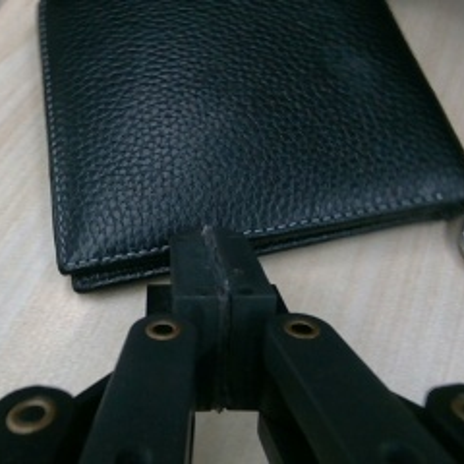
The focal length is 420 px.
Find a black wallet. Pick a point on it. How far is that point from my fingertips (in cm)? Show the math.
Where the fingertips would meet: at (207, 259), depth ≈ 11.4 cm
Black wallet: at (248, 120), depth ≈ 12.3 cm
Forward = object depth - fingertip depth = 12.3 - 11.4 = 0.9 cm
Right of the fingertips ≈ 1.3 cm
Down from the fingertips ≈ -4.0 cm
Distance = sqrt(forward^2 + right^2 + down^2) = sqrt(0.9^2 + 1.3^2 + (-4.0)^2) = 4.3 cm
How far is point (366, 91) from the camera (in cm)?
12.5
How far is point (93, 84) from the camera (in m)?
0.129
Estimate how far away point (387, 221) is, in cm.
11.5
